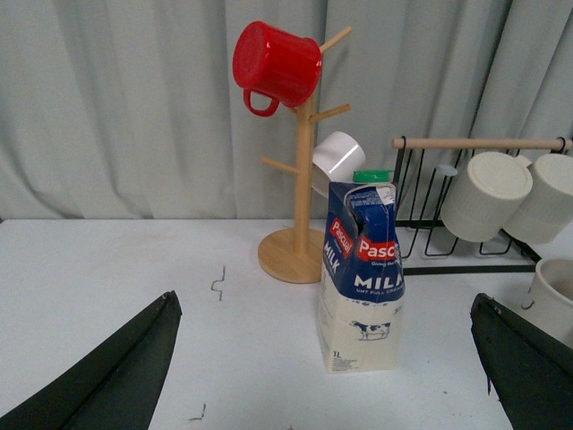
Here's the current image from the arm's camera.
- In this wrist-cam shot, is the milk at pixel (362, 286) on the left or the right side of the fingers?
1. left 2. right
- 2.
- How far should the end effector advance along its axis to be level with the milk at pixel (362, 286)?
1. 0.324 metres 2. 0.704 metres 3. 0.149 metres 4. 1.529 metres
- 3.
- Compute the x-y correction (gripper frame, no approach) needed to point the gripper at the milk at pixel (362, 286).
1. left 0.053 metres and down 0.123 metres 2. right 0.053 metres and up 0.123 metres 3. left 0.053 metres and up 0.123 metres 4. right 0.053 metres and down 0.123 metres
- 4.
